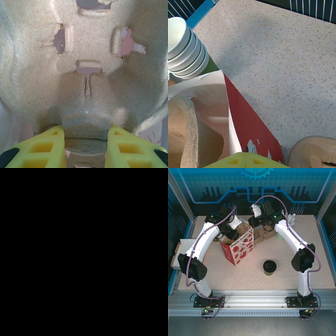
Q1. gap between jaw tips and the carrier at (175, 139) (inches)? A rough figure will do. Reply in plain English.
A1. The gap is 4 inches.

